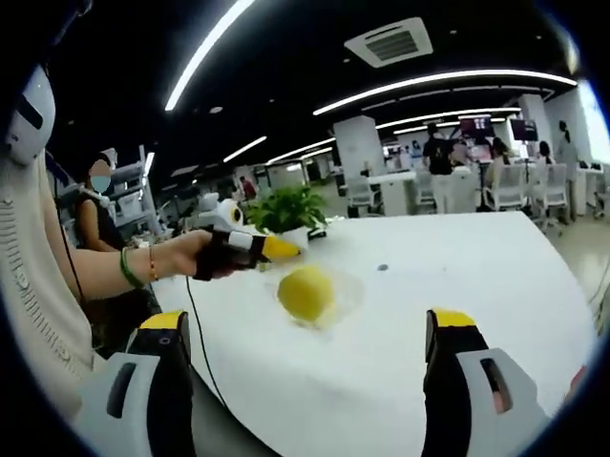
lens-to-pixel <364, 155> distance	5.44 m
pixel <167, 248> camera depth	0.27 m
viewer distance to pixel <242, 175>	5.45 m
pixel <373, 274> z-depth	0.62 m
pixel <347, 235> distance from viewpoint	1.06 m
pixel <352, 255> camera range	0.81 m
